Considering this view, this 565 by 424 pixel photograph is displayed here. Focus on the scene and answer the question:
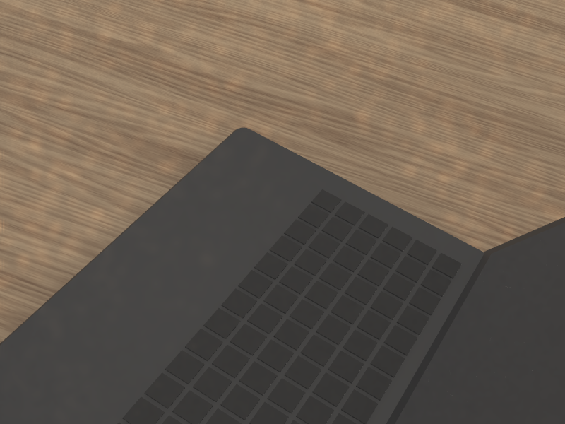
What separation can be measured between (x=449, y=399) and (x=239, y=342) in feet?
0.415

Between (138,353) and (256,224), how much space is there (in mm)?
129

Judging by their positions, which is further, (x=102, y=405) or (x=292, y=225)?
(x=292, y=225)

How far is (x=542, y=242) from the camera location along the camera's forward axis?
502mm

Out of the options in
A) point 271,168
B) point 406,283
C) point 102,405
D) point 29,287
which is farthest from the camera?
point 271,168

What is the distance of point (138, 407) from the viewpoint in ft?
1.427

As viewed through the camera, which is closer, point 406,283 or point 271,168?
point 406,283

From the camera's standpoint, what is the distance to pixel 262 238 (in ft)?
1.757

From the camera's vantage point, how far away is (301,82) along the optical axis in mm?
682

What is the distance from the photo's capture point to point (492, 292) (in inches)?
19.48

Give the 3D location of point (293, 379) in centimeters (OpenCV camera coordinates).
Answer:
(0.6, 9.7, 46.3)

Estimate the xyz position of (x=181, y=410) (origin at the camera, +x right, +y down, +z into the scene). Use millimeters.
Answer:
(-55, 109, 438)

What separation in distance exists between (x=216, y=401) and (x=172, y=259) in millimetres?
105

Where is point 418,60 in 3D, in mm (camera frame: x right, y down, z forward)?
(124, -138, 733)

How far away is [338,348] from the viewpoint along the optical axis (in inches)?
19.07

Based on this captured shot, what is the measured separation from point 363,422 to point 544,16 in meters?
0.540

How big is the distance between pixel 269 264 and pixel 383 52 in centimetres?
29.6

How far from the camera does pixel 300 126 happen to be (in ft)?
2.104

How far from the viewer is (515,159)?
65.6 cm

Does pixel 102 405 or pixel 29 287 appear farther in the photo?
pixel 29 287

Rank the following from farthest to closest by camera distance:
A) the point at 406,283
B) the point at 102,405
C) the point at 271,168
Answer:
1. the point at 271,168
2. the point at 406,283
3. the point at 102,405

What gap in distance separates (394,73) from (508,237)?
0.649ft

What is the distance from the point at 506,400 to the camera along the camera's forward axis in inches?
15.05
